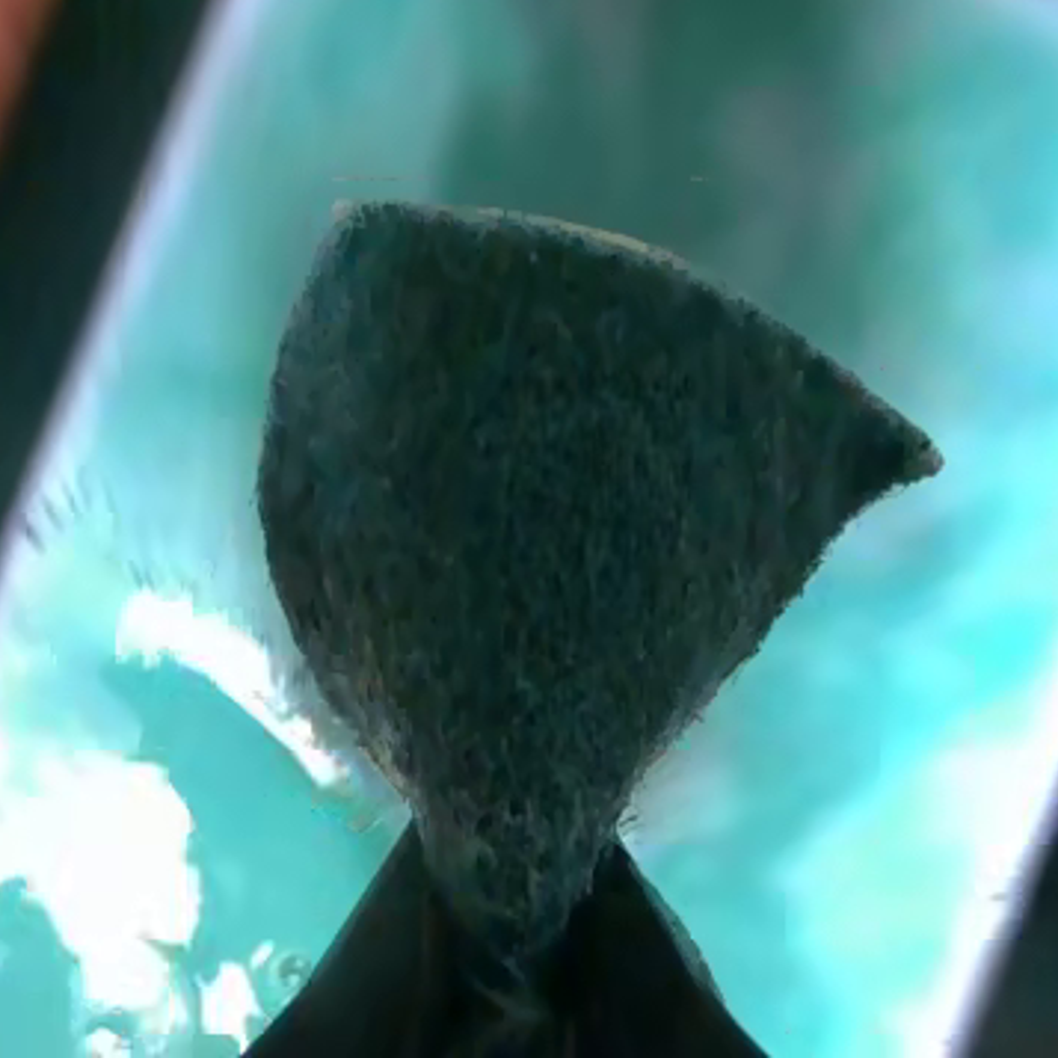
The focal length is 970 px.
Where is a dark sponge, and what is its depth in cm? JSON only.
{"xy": [576, 460], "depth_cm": 7.7}
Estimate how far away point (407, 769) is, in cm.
7.7
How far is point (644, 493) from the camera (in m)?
0.078
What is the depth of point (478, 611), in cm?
7.6
